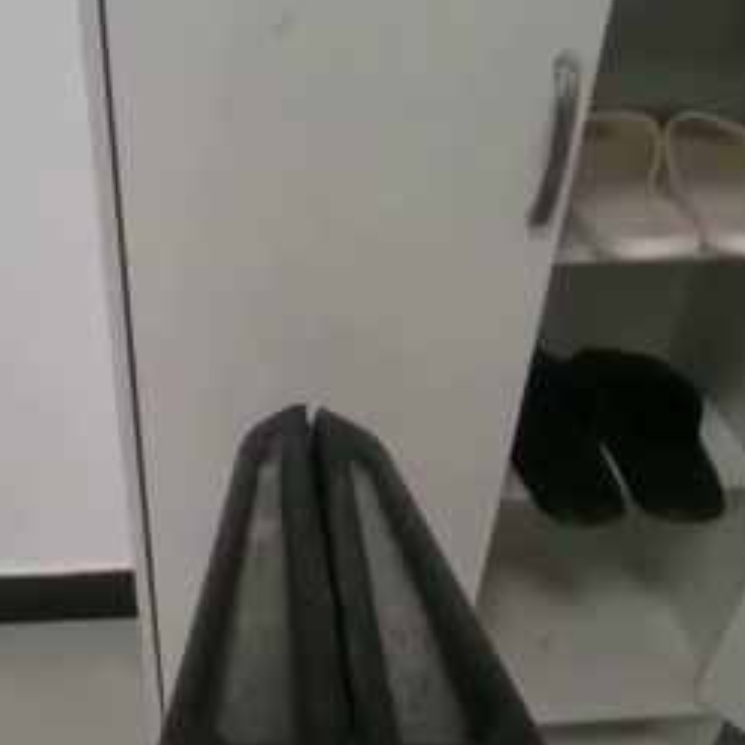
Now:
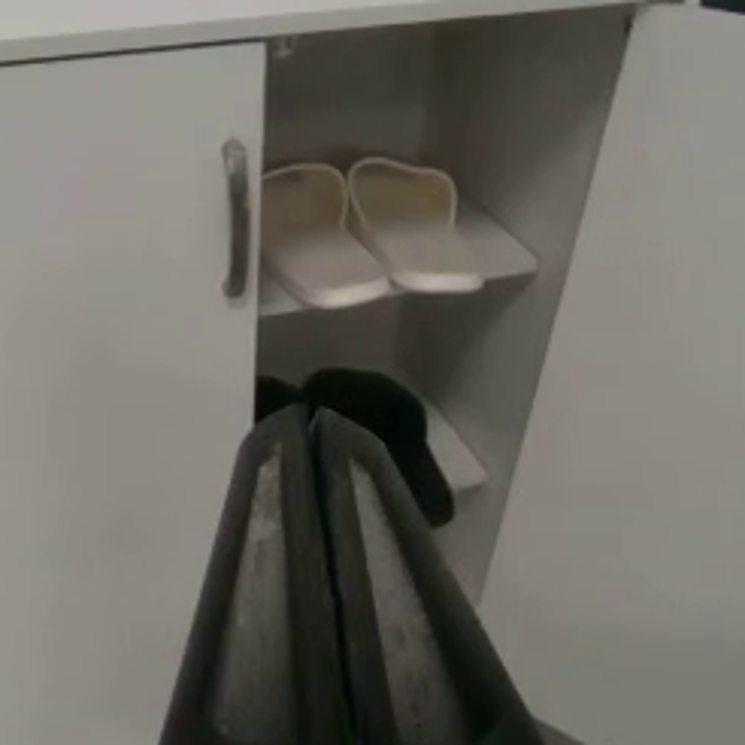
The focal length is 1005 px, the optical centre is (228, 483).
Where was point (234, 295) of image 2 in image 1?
[537, 224]
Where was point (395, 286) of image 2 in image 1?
[706, 246]
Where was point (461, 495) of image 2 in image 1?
[734, 494]
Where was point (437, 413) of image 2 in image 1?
[713, 405]
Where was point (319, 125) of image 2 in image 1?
[640, 79]
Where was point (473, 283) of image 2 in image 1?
out of view
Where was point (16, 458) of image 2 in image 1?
[285, 368]
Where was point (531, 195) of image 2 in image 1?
out of view
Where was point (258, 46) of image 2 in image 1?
out of view
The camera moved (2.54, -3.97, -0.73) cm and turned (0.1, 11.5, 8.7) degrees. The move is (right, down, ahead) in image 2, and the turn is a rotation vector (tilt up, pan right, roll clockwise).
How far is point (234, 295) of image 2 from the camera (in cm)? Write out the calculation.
Match in image 1: (537, 224)
Lens distortion: small
Without the rotation = (537, 224) rotated by (-0.1, -11.5, -8.7) degrees = (287, 208)
Shift in y = 208 − 295 = -87 px
Pixels from centre = 208 − 483 = -275 px
Depth = (focal length × move down − pixels from centre × move ahead) ÷ shift = (1005 × (-3.97) − (-275) × (-0.73)) ÷ (-87) = (-3989.85 − 200.75) ÷ (-87) = -4190.6 ÷ (-87) = 48.2 cm
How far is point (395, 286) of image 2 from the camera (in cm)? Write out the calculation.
Match in image 1: (706, 246)
Lens distortion: small
Without the rotation = (706, 246) rotated by (-0.1, -11.5, -8.7) degrees = (441, 213)
Shift in y = 213 − 286 = -73 px
Pixels from centre = 213 − 483 = -270 px
Depth = (focal length × move down − pixels from centre × move ahead) ÷ shift = (1005 × (-3.97) − (-270) × (-0.73)) ÷ (-73) = (-3989.85 − 197.1) ÷ (-73) = -4186.95 ÷ (-73) = 57.4 cm
